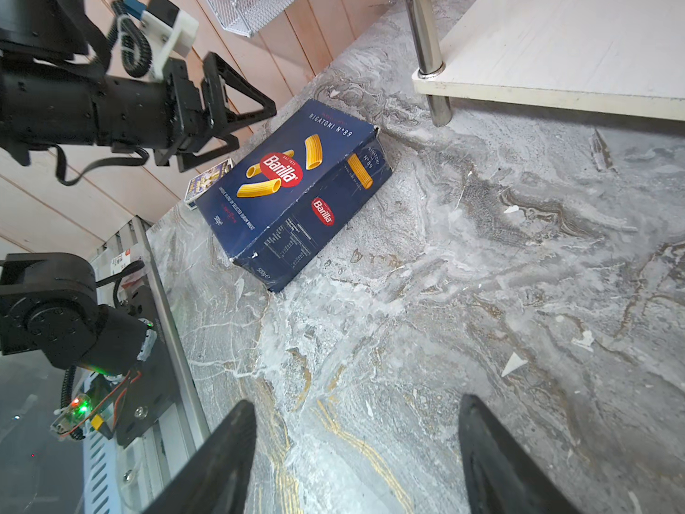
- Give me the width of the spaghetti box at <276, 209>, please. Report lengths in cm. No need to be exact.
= 19
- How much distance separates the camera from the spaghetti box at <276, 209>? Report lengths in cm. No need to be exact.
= 31
